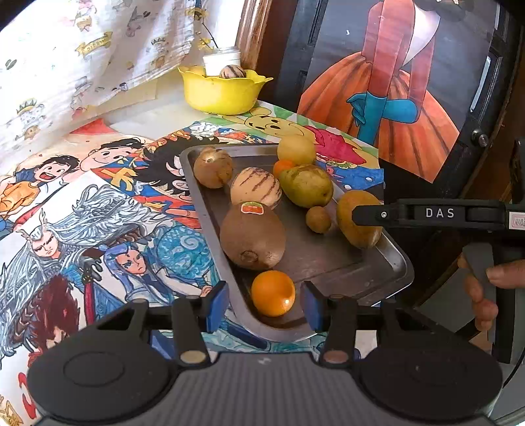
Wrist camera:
camera-frame move from the big brown stickered fruit at <252, 235> to the metal tray at <328, 259>: 7 centimeters right, 3 centimeters down and 6 centimeters forward
Horizontal move in the image needed to bring the big brown stickered fruit at <252, 235> to the mango: right.
In image terms, the vertical direction the lemon must move to reach the big brown stickered fruit at <252, 235> is down.
Distance to the camera of the lemon, compared with the big brown stickered fruit at <252, 235>: farther.
the depth move for the orange at <273, 293> to reach the lemon, relative to the camera, is farther
